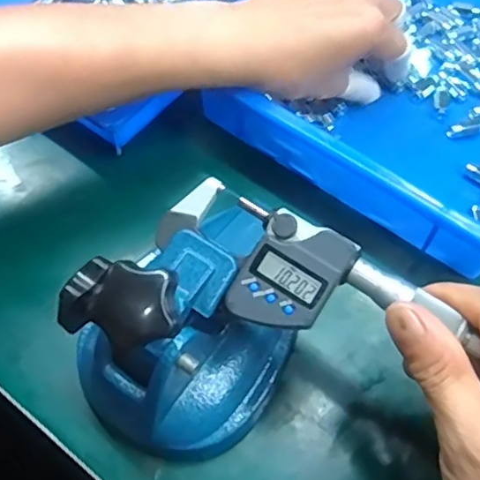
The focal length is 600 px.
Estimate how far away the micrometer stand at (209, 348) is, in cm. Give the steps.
Edge pixels: (259, 222), (90, 409)
Real size ≈ 12.1 cm
Apparent size = √((259 − 90)² + (409 − 222)²) = 252 px
Distance from the camera = focal length × real size / apparent size = 600 × 12.1 / 252 = 28.8 cm
